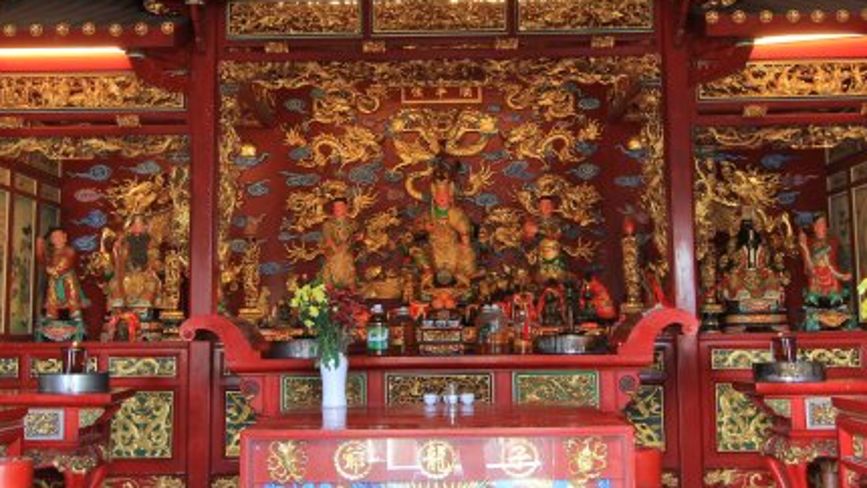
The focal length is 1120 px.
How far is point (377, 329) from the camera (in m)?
6.555
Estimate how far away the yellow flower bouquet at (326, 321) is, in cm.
442.6
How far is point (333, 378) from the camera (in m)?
4.340
